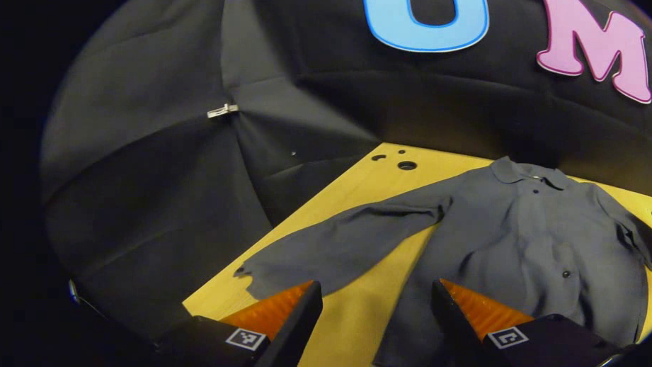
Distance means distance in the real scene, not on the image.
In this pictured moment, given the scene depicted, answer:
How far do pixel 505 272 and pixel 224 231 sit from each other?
2.550 feet

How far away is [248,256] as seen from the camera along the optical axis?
1.311 feet

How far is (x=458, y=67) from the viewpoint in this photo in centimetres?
39.2

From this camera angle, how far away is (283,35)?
1.941ft

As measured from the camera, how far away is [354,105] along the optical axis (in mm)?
676

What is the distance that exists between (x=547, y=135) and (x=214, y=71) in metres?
0.987

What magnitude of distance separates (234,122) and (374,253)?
628 millimetres

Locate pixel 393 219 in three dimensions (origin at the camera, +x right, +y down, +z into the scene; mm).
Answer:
(124, 76, 401)

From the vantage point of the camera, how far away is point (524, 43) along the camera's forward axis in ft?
0.788

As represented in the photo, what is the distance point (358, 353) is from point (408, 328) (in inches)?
2.93

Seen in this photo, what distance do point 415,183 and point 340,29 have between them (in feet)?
1.711

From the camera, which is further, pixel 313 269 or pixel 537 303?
pixel 313 269

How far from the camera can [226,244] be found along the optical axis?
0.719m

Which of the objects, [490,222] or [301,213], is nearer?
[490,222]

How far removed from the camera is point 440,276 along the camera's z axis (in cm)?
26.5

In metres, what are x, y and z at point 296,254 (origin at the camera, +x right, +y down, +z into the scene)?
(-0.055, 0.136, 0.369)

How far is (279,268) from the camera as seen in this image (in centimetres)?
34.1

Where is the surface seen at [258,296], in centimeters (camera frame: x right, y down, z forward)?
(-11.5, 19.3, 30.1)

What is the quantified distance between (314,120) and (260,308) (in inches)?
27.86

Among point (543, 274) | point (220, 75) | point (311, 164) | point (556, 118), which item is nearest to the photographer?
point (543, 274)

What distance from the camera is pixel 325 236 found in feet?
1.307

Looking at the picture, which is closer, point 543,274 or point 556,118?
point 543,274

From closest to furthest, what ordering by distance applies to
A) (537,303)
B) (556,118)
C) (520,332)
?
(520,332) < (537,303) < (556,118)
